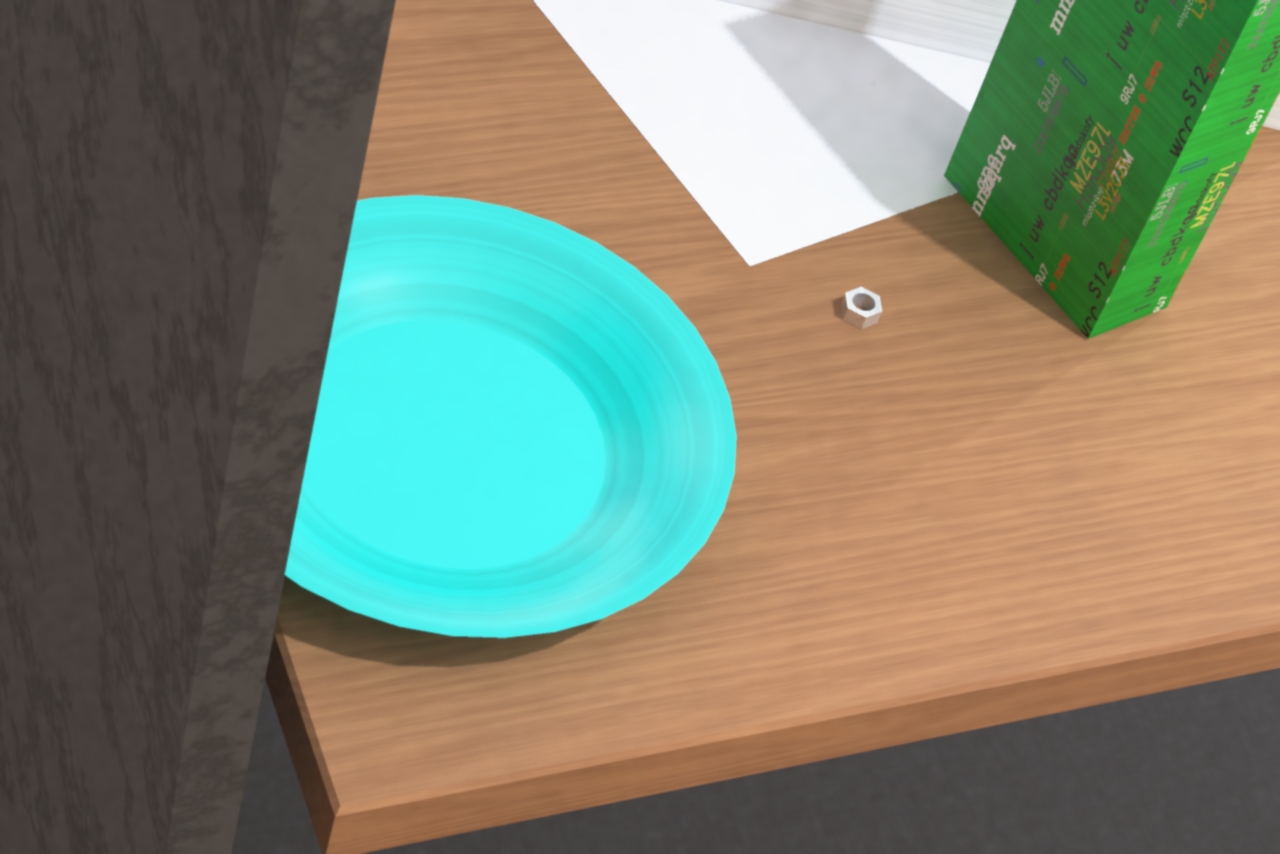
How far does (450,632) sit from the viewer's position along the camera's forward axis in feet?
2.813

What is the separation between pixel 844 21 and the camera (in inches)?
43.74

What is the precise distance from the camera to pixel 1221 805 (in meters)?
1.785

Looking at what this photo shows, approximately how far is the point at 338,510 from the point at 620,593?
97 mm

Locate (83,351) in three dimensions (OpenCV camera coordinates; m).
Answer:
(-0.161, -0.022, 0.809)

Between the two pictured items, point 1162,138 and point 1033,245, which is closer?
point 1162,138

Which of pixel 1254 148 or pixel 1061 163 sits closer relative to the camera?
pixel 1061 163

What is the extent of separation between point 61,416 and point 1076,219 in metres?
0.377

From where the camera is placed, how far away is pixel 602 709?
880mm

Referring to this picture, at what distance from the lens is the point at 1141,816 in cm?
176.6

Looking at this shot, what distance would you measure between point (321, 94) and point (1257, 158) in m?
0.625

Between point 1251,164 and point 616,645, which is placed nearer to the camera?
point 616,645

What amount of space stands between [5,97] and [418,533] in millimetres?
189

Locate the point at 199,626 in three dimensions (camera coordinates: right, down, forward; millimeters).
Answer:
(-113, 51, 718)

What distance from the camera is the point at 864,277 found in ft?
3.372

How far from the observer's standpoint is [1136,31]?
3.140 ft

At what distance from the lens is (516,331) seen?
96.7cm

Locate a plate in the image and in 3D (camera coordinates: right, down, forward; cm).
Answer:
(504, 427), at (-4.5, 0.0, 94.0)
